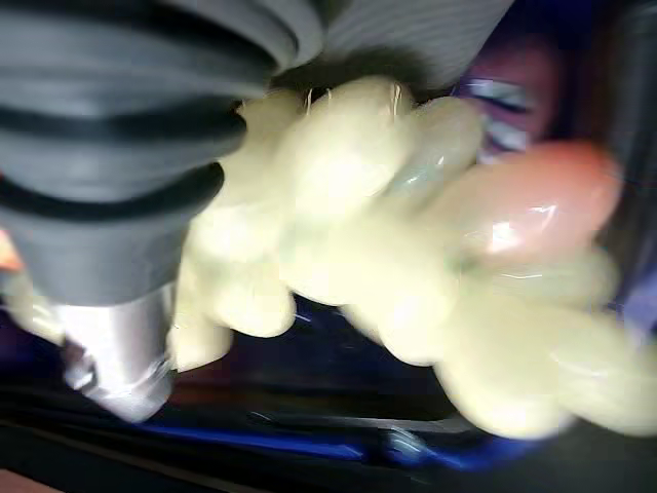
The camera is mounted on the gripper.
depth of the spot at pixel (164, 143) About 0.058 metres from the camera.
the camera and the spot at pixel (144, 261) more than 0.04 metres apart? yep
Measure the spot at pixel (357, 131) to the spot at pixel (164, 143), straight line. I get 0.040 metres.
